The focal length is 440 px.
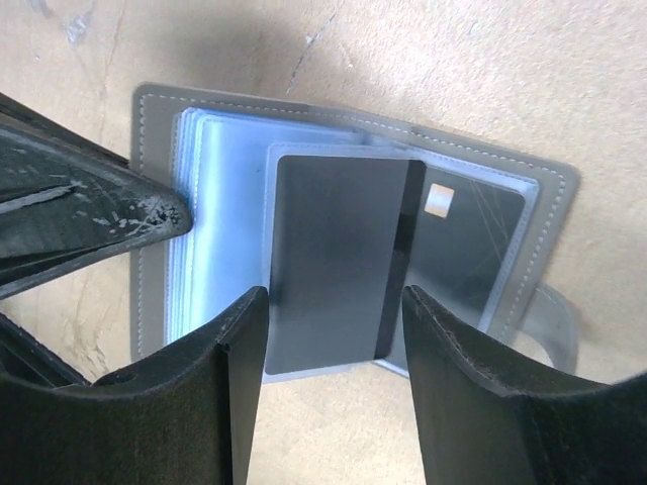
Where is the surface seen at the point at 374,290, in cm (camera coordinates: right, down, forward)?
(2.0, 1.8, 16.7)

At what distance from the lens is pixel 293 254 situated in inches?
5.78

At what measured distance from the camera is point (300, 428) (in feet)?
0.779

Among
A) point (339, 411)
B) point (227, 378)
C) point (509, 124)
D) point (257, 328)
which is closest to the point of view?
point (227, 378)

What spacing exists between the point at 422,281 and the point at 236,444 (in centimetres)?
9.9

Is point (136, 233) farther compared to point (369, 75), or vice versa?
point (369, 75)

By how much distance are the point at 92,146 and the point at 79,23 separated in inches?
5.46

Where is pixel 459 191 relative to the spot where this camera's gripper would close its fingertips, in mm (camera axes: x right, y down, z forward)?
(45, -36, 7)

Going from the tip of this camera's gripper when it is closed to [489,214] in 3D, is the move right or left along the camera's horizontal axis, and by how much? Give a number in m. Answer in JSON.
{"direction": "right", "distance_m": 0.055}

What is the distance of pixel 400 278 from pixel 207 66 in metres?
0.128

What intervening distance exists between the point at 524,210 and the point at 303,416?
0.515ft

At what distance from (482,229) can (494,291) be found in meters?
0.024

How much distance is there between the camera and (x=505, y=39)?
5.46 inches

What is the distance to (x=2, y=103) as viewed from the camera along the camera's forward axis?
0.131 meters

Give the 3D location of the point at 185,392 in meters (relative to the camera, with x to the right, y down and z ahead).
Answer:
(-0.022, 0.024, 0.069)

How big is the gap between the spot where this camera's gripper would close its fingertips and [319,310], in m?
0.013

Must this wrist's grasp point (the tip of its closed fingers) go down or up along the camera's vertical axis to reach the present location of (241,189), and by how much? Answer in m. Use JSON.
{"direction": "up", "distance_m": 0.035}

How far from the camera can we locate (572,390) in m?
0.063

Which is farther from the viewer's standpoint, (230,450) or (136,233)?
(136,233)

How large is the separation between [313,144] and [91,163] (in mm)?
67

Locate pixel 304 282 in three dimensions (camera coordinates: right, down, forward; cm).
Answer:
(-0.6, 1.4, 15.3)

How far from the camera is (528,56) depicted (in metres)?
0.137

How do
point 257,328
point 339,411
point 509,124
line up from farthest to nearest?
point 339,411 > point 509,124 > point 257,328

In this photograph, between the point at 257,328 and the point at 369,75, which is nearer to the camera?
the point at 257,328

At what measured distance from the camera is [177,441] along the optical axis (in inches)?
2.57

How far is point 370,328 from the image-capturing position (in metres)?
0.172

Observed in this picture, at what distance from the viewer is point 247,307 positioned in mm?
120
